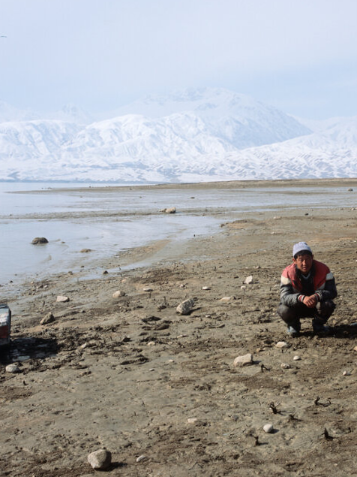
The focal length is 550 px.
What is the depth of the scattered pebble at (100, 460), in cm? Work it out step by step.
Endpoints: (87, 459), (111, 459)
True span ≈ 18.4 cm
Span in the image = 111 - 87 = 24 px
Depth = focal length × true span / span in the image = 550 × 18.4 / 24 = 421.7 cm
